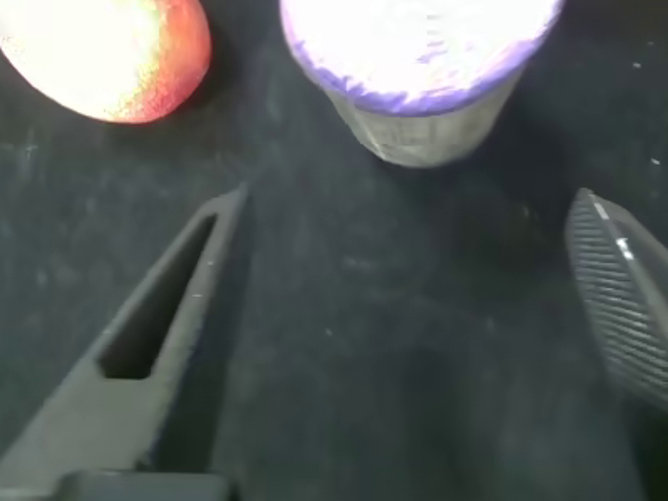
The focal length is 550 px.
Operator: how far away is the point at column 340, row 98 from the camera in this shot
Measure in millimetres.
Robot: 130
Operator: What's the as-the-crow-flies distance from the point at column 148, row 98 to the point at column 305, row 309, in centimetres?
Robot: 10.6
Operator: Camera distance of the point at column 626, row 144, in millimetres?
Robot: 211
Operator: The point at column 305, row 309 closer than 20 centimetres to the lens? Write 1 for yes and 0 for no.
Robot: 0
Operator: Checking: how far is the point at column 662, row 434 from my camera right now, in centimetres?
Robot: 9.3
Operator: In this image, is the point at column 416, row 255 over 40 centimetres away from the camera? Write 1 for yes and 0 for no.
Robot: 0
